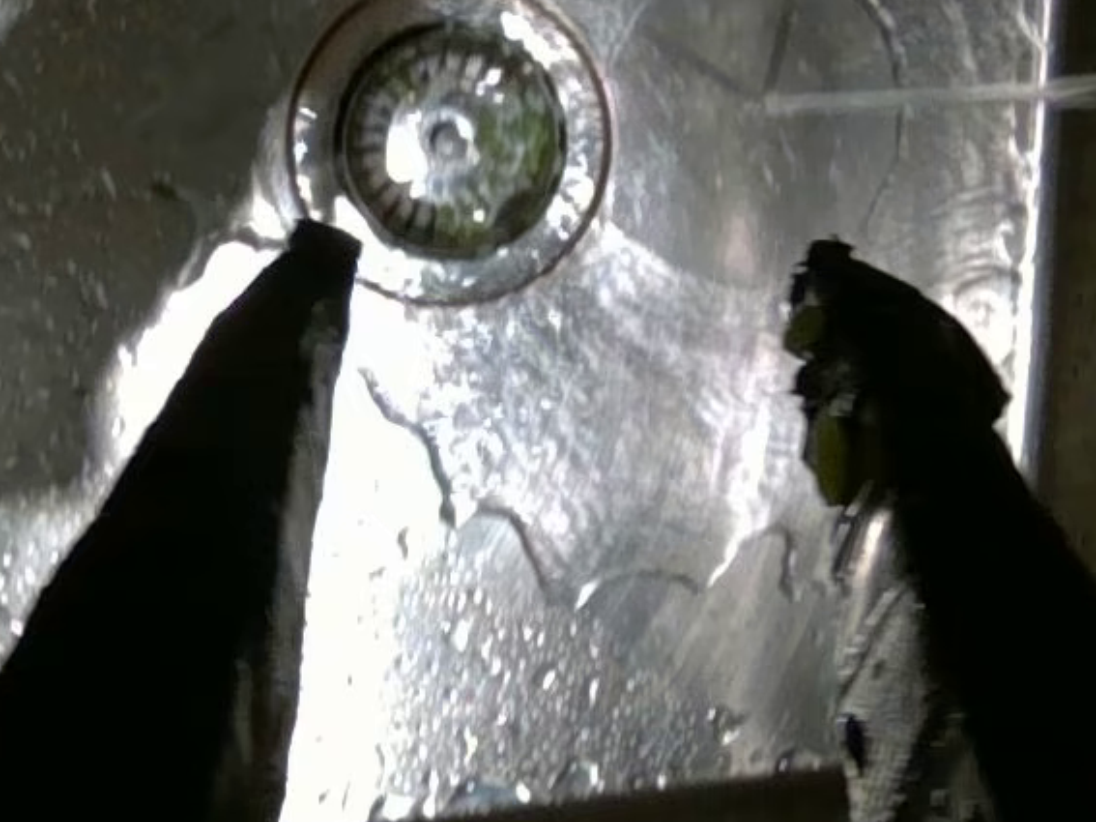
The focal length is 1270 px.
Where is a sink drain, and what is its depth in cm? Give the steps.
Pixel: (447, 117)
Opposite edges: (290, 139), (605, 139)
Span in pixels = 605 − 290 = 315 px
Physical span ≈ 11.8 cm
Distance = focal length × physical span / span in pixels = 1270 × 11.8 / 315 = 47.6 cm
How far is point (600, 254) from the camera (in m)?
0.485
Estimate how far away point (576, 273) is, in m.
0.486
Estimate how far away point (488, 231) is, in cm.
47.5
